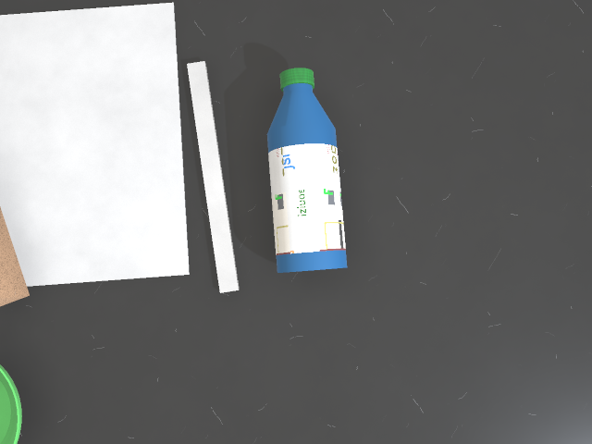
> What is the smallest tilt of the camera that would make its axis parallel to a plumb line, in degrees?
approximately 5°
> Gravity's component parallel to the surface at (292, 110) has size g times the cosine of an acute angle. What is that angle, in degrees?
approximately 59°
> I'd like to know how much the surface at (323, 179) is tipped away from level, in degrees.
approximately 29°
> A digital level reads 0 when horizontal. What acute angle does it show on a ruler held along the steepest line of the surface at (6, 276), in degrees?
approximately 90°
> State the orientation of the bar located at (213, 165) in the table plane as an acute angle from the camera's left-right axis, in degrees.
approximately 81°
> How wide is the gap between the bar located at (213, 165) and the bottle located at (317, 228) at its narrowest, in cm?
approximately 4.2cm
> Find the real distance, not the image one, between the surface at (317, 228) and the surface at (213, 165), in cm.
approximately 12.4cm
